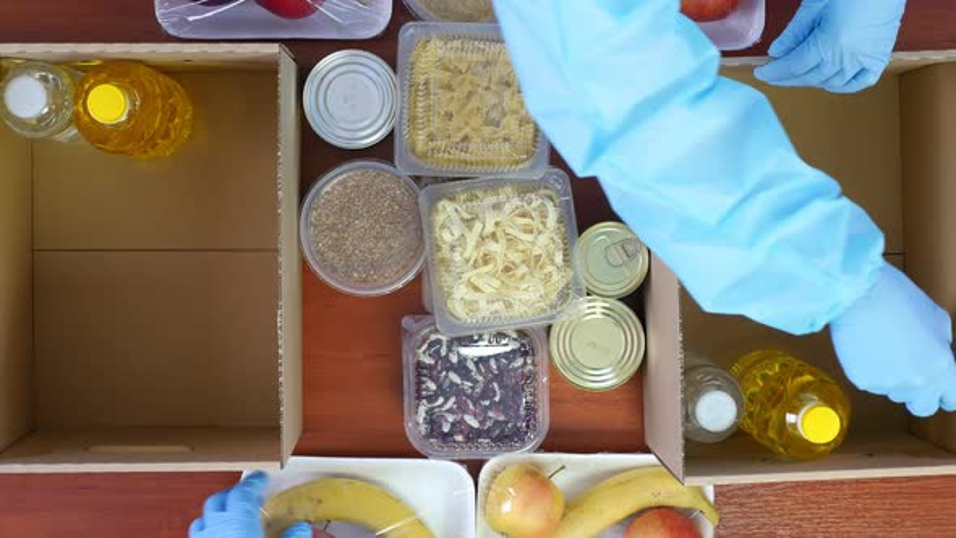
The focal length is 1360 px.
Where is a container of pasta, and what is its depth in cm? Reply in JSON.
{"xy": [501, 251], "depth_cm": 110.8}
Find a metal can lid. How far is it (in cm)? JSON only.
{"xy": [352, 99], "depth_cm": 111.8}
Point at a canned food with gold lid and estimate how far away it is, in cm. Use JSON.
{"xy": [598, 344], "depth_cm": 113.2}
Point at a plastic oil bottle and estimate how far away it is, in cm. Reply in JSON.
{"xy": [791, 405], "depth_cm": 109.1}
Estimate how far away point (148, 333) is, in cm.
118.0
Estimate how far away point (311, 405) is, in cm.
116.1
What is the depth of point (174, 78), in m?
1.156
